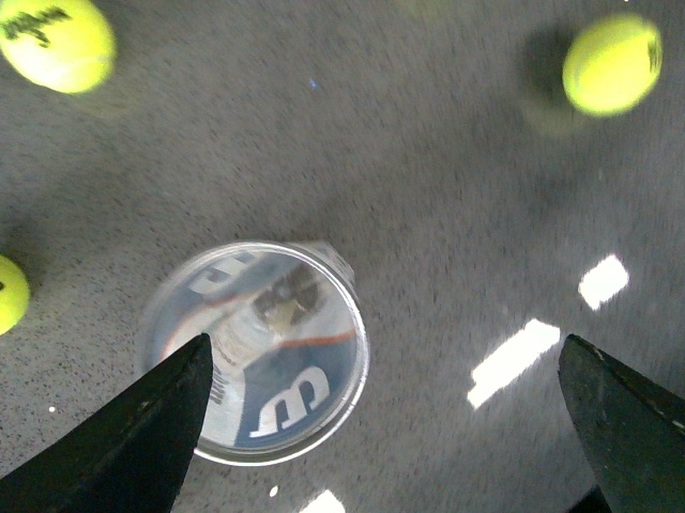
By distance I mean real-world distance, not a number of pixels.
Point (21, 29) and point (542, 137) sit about 39.3 centimeters from each other.
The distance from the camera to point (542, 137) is 36.8 centimeters.
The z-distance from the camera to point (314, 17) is 34.9 centimeters.
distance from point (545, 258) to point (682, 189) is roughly 14.5 centimeters
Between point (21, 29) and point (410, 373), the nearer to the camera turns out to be point (21, 29).
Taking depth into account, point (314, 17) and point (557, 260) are 29.2 centimeters apart.
